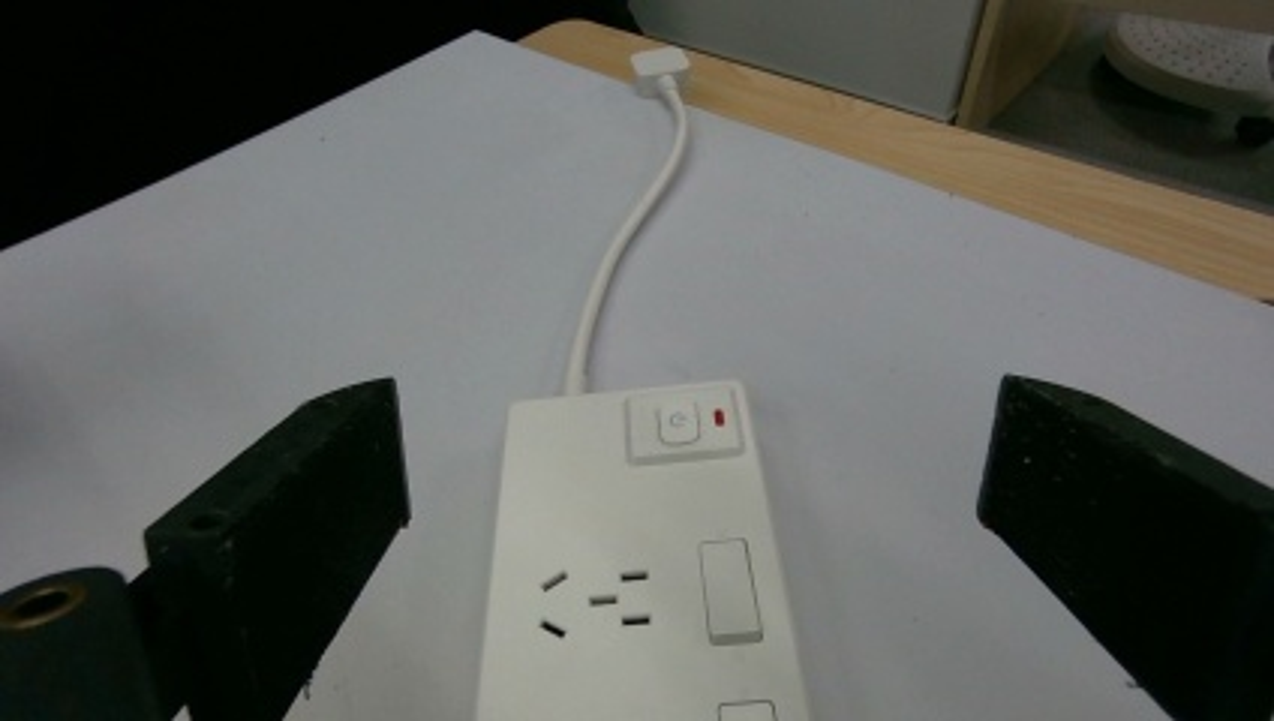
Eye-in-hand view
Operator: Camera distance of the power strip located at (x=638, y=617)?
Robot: 18 centimetres
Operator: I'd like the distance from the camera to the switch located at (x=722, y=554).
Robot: 19 centimetres
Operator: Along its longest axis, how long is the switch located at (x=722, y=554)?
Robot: 3 centimetres
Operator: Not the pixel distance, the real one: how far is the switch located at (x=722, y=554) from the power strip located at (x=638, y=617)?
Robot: 3 centimetres
